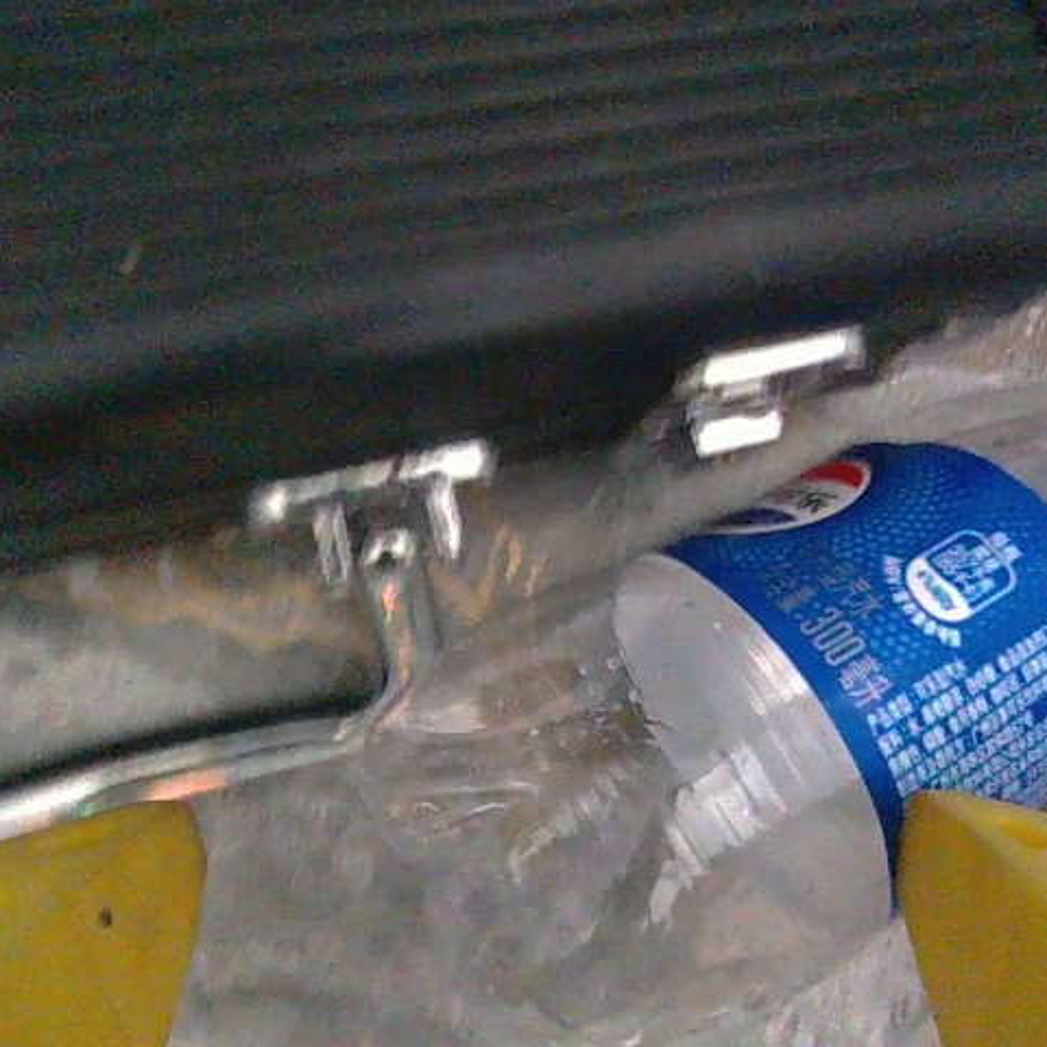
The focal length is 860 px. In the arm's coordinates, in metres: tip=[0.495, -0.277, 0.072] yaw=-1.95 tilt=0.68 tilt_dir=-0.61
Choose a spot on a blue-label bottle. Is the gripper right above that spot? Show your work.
Blue-label bottle: pixel (893, 655)
Going straight down, the gripper lands at: (492, 801)
Gap right in the picture ≈ 0.037 m
Gap up in the picture ≈ 0.020 m
Picture right, in the arm's axes = (cos(yaw), sin(yaw)) = (cos(-1.95), sin(-1.95)) = (-0.370, -0.929)
Picture up, in the arm's axes = (-sin(yaw), cos(yaw)) = (0.929, -0.370)
Move = gap right × picture right + gap up × picture up = 0.037 × (-0.370, -0.929) + 0.020 × (0.929, -0.370) = (0.005, -0.042) m
Goal = tip + move = (0.495, -0.277) + (0.005, -0.042) = (0.500, -0.319) m
Length of the move = √(0.005² + (-0.042)²) = 0.042 m
Lined up (within 0.02 m)? 0.042 ≥ 0.02, so no
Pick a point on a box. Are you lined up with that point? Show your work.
Box: pixel (435, 197)
Going straight down, the gripper lands at: (492, 801)
Gap right in the picture ≈ -0.014 m
Gap up in the picture ≈ 0.064 m
Picture right, in the arm's axes = (cos(yaw), sin(yaw)) = (cos(-1.95), sin(-1.95)) = (-0.370, -0.929)
Picture up, in the arm's axes = (-sin(yaw), cos(yaw)) = (0.929, -0.370)
Move = gap right × picture right + gap up × picture up = -0.014 × (-0.370, -0.929) + 0.064 × (0.929, -0.370) = (0.065, -0.011) m
Goal = tip + move = (0.495, -0.277) + (0.065, -0.011) = (0.560, -0.288) m
Length of the move = √(0.065² + (-0.011)²) = 0.066 m
Lined up (within 0.02 m)? 0.066 ≥ 0.02, so no
